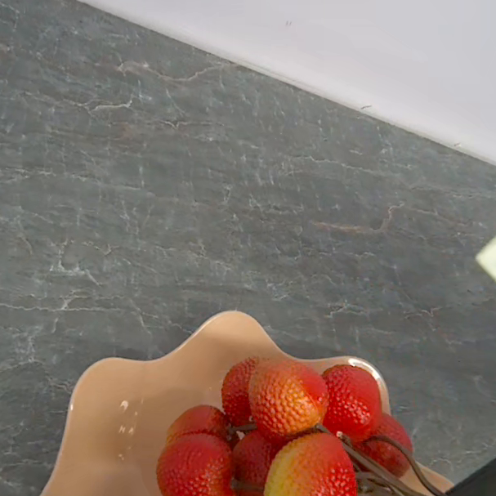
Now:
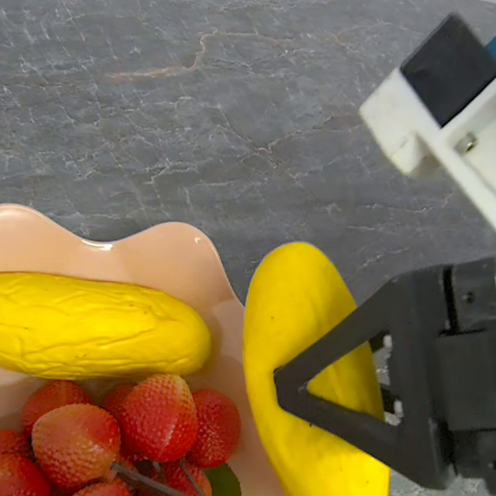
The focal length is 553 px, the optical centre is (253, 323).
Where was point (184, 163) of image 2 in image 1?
[359, 307]
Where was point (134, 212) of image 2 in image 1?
[312, 338]
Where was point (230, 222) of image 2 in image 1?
[388, 367]
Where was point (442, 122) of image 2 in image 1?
moved
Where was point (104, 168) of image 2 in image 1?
[295, 296]
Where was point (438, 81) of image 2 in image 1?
moved
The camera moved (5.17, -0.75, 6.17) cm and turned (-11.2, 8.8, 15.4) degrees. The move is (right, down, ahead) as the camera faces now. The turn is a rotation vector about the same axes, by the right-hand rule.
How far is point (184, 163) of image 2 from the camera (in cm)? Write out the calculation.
Same point in image 1: (359, 307)
Lens distortion: small, but non-square pixels can throw off triangulation
Estimated depth ≈ 41.5 cm
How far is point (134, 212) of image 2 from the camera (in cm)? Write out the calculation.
Same point in image 1: (312, 338)
Lens distortion: small, but non-square pixels can throw off triangulation
Estimated depth ≈ 38.2 cm
